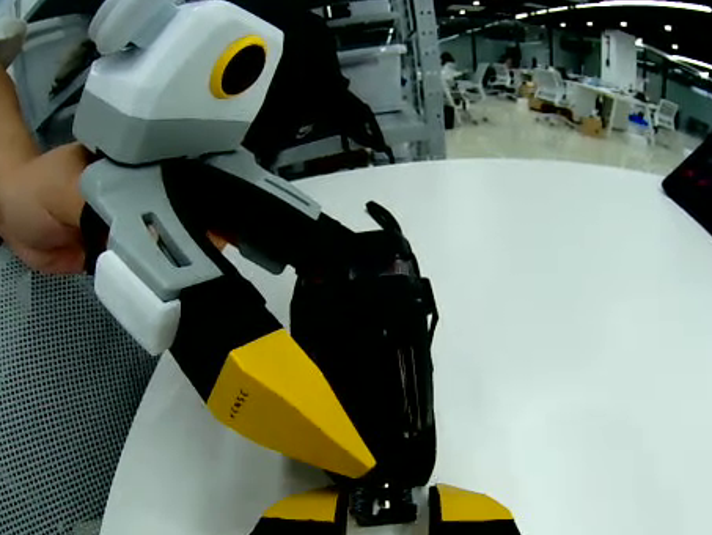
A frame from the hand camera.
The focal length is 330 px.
is point (327, 180) closer than 1 metre to the camera
Return a boolean. True
Is the camera more than 0.24 metres away from point (456, 427)? Return a boolean. False
I'm wondering how far point (508, 90) is from point (280, 342). (Unit: meters) Just the number. 5.639
Is it the case that point (585, 120) is closer to the camera than point (280, 342)? Return a boolean. False
is point (508, 90) behind point (362, 222) depth-wise
Return a boolean. True
